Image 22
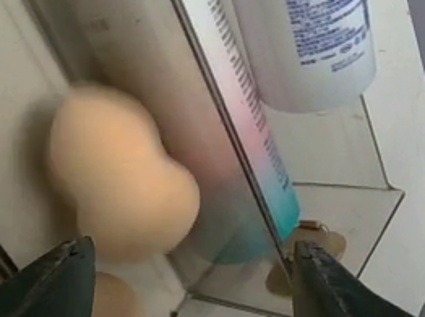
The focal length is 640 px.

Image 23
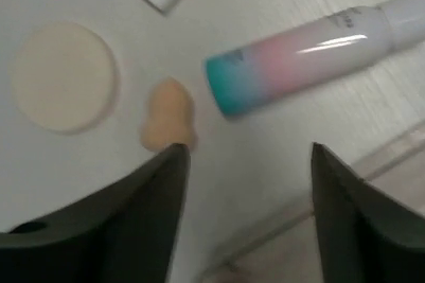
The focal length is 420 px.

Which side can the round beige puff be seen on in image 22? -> left
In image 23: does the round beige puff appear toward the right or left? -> left
